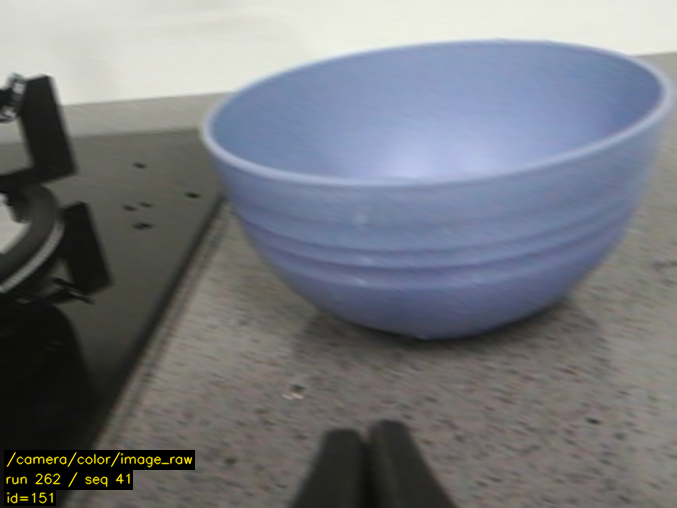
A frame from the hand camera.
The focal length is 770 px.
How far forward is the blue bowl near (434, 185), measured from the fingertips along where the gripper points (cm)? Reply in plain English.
Roughly 8.6cm.
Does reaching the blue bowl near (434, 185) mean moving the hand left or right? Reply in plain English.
Right, that's it.
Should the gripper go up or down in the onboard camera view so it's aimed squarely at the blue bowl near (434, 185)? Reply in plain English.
Camera frame says up.
